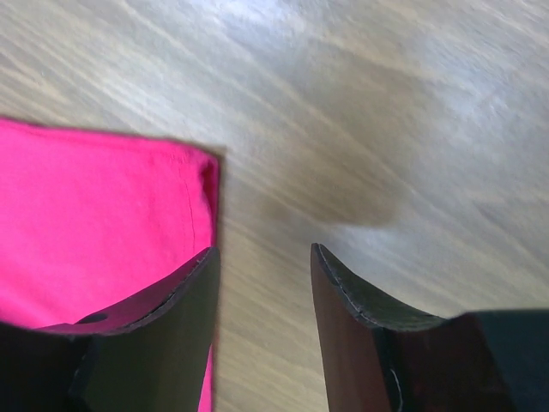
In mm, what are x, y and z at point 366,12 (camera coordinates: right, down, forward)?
(33, -72, 124)

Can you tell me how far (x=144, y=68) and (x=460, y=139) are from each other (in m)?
0.140

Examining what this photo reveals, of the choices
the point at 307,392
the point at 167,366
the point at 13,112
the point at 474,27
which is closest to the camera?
the point at 167,366

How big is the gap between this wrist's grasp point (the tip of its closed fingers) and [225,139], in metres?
0.056

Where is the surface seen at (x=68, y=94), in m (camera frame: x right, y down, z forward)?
(-0.106, -0.058, 0.171)

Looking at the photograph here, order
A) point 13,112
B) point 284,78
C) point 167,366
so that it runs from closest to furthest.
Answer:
point 167,366, point 284,78, point 13,112

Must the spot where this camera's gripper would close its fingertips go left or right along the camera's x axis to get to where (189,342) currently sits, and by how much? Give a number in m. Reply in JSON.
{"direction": "left", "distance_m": 0.020}

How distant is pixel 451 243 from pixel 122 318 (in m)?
0.139

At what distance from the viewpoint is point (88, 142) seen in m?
0.178

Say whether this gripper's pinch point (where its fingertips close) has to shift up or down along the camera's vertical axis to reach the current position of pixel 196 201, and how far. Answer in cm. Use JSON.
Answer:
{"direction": "up", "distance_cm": 2.3}

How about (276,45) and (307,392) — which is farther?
(307,392)

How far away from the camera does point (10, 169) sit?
0.202 m

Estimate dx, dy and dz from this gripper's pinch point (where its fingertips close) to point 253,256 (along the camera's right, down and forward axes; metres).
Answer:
(-0.007, 0.007, 0.035)

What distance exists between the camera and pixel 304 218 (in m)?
0.167

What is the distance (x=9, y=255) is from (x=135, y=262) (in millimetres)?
107

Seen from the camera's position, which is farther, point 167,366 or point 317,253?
point 317,253

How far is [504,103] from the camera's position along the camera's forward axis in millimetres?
125

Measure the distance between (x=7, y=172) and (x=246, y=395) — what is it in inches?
8.39

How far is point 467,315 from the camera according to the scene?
0.034 metres

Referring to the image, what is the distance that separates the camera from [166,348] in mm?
79

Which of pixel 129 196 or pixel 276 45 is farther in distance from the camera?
pixel 129 196

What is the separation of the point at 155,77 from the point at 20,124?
0.092 meters

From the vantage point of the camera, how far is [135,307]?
0.081m

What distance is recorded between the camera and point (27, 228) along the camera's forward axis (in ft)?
0.728

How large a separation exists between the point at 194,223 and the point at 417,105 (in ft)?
0.401

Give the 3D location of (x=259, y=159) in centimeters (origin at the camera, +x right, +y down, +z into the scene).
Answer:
(-0.8, -2.3, 15.9)

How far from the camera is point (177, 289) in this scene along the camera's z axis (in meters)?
0.094
